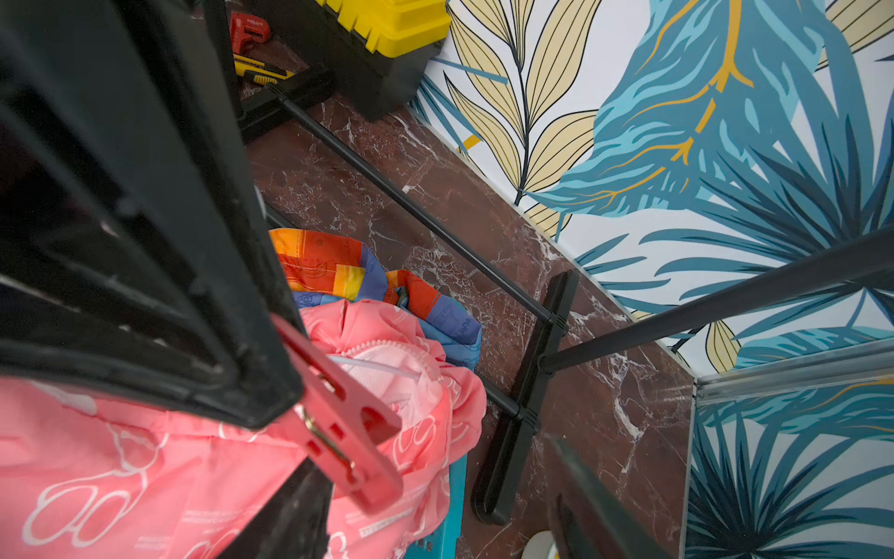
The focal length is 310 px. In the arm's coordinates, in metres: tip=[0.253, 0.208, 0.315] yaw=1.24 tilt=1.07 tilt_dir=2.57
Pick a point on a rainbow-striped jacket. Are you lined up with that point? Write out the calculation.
Rainbow-striped jacket: at (333, 270)
Going straight down, the gripper lands at: (325, 474)
Offset right in the picture ≈ -0.036 m (as if seen from straight overhead; perspective puts the point's pixel right of the landing spot)
Offset up in the picture ≈ 0.152 m
Picture right, in the arm's axes = (cos(yaw), sin(yaw)) = (cos(1.24), sin(1.24)) = (0.325, 0.946)
Picture up, in the arm's axes = (-sin(yaw), cos(yaw)) = (-0.946, 0.325)
Move = offset right × picture right + offset up × picture up = -0.036 × (0.325, 0.946) + 0.152 × (-0.946, 0.325) = (-0.155, 0.015) m
Goal = tip + move = (0.253, 0.208) + (-0.155, 0.015) = (0.098, 0.223) m
Distance to move = √((-0.155)² + 0.015²) = 0.156 m
Lined up (within 0.02 m)? 0.156 ≥ 0.02, so no
